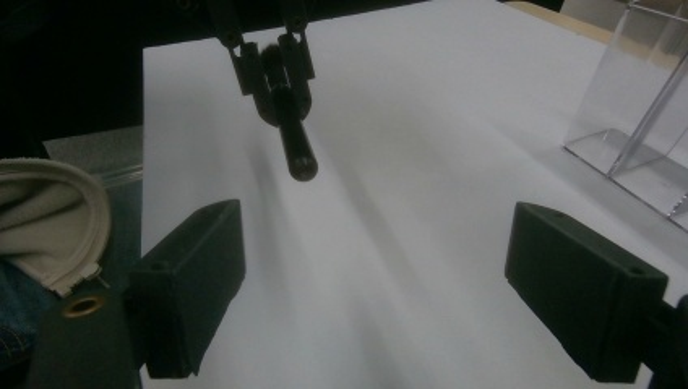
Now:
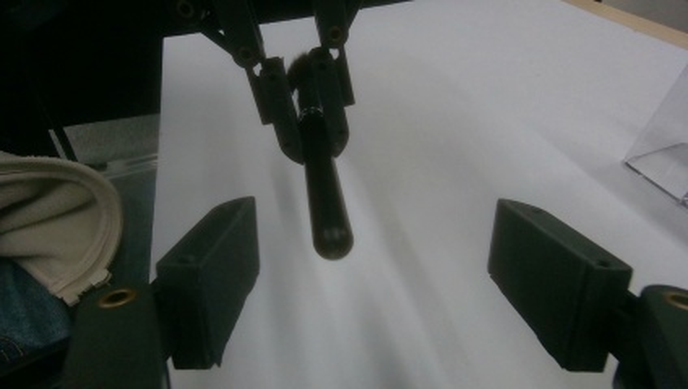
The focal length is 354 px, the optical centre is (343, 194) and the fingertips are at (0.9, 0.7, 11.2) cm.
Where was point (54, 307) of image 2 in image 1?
[47, 299]
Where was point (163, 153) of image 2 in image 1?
[148, 153]
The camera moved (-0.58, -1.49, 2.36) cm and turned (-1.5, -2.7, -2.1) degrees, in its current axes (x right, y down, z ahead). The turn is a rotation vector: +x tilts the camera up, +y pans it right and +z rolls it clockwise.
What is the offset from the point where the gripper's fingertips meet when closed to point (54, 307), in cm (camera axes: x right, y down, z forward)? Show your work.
Match in image 1: (47, 299)
Lens distortion: small
Corrected for the turn = (47, 299) rotated by (1.5, 2.7, 2.1) degrees = (73, 275)
Parallax in y = 275 - 307 = -32 px
Pixels from centre = 275 - 194 = 81 px
Depth = (focal length · move down - pixels from centre · move ahead) / parallax = (354 · (-1.49) - 81 · 2.36) / (-32) = (-527.46 - 191.16) / (-32) = -718.62 / (-32) = 22.5 cm
Right of the camera ≈ -18.6 cm
Down from the camera ≈ 7.2 cm
From the fingertips = (right, down, depth) - fingertips = (-18.6, 7.2, 22.5) - (0.9, 0.7, 11.2) = (-19.5, 6.5, 11.3) cm
Is that point where the fingertips would close? no
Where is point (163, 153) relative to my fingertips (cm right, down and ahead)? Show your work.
Match in image 1: (148, 153)
Lens distortion: small
Corrected for the turn = (148, 153) rotated by (1.5, 2.7, 2.1) degrees = (170, 138)
Parallax in y = 138 - 153 = -15 px
Pixels from centre = 138 - 194 = -56 px
Depth = (focal length · move down - pixels from centre · move ahead) / parallax = (354 · (-1.49) - (-56) · 2.36) / (-15) = (-527.46 - (-132.16)) / (-15) = -395.3 / (-15) = 26.4 cm
Right of the camera = (x - centre x) · depth / focal length = (163 - 343) · 26.4 / 354 = -13.4 cm
Down from the camera = (y - centre y) · depth / focal length = (153 - 194) · 26.4 / 354 = -3.1 cm
From the fingertips = (right, down, depth) - fingertips = (-13.4, -3.1, 26.4) - (0.9, 0.7, 11.2) = (-14.3, -3.8, 15.2) cm
Is that point where the fingertips would close? no
